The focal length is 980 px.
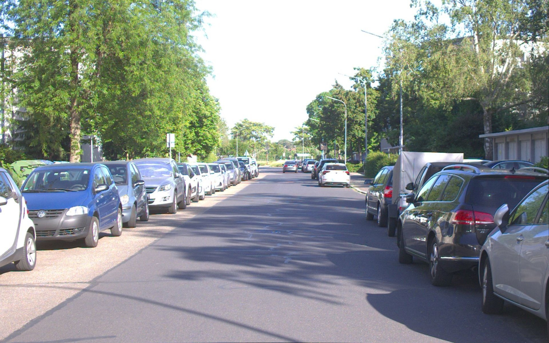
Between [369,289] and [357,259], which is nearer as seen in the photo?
[369,289]

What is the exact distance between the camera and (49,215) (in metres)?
17.3

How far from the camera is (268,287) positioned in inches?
455

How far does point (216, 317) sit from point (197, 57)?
48.9m

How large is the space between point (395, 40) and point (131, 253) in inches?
1595

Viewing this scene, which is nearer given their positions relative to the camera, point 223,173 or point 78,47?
point 223,173

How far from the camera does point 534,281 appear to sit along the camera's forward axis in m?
8.37

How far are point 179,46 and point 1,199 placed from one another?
4010 cm

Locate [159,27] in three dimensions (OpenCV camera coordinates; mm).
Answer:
(-5969, -7398, 51782)

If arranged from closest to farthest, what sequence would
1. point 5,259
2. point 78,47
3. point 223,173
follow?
1. point 5,259
2. point 223,173
3. point 78,47

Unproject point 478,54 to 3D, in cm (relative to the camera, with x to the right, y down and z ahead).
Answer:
(1123, -613, 5338)

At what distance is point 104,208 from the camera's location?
17999mm

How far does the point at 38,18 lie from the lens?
5292cm

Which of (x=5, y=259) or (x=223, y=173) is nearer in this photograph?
(x=5, y=259)

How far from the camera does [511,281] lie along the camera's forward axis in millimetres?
9160

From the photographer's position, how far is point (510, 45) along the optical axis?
57764 mm

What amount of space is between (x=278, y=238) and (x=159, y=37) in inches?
1346

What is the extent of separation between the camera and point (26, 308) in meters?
10.2

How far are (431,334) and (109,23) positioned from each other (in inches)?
1850

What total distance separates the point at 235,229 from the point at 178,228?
4.56 ft

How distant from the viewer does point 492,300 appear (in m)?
9.97

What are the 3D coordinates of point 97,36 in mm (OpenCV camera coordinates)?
(-9731, -7262, 54310)

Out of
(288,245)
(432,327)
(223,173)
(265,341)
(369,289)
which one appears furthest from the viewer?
(223,173)
